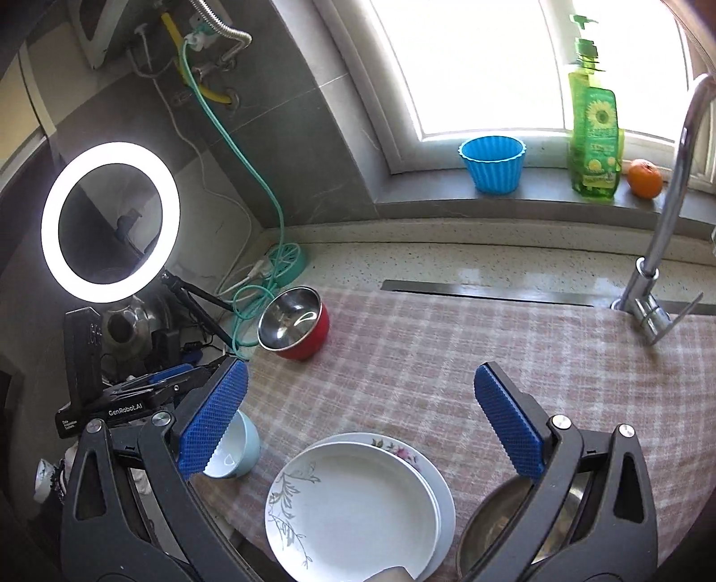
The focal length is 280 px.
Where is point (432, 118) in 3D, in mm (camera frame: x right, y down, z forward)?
(144, -325, 464)

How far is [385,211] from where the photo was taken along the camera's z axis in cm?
51.2

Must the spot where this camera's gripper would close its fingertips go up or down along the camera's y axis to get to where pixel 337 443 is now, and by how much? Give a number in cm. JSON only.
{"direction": "down", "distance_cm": 12.4}

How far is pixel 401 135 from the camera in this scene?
0.49m

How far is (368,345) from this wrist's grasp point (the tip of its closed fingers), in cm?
25.0

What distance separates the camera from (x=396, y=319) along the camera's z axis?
387mm

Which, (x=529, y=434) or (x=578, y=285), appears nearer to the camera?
(x=529, y=434)

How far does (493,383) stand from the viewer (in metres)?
0.09

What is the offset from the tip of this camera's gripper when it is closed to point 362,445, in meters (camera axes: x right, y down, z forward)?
(0.002, 0.119, 0.103)

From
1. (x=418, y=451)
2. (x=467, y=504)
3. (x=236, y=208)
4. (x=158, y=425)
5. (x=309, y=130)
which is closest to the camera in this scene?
(x=158, y=425)

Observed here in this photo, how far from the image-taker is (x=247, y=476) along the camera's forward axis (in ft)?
0.98

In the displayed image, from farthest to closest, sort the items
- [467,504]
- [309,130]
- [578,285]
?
[309,130] → [578,285] → [467,504]

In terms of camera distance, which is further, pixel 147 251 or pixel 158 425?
pixel 147 251

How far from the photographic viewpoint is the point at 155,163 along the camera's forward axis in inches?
12.04

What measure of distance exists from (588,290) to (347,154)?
1.487 feet

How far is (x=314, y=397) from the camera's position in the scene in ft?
1.15

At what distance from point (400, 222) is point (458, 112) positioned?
25.2 cm

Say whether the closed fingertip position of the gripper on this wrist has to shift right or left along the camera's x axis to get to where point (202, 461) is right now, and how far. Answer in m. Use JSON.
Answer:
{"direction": "left", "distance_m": 0.053}

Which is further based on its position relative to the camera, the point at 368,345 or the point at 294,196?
the point at 294,196

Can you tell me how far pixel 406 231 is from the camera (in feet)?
1.69

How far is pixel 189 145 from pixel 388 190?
46.8cm

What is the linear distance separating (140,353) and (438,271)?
722mm

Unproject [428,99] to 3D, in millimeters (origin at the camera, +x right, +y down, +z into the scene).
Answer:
(132, -352, 434)

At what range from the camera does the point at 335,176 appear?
1.610ft

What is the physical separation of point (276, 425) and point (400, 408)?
0.591 feet

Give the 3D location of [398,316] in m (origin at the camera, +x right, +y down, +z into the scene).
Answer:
(0.056, 0.047, 0.390)

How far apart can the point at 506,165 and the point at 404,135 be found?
22.9 centimetres
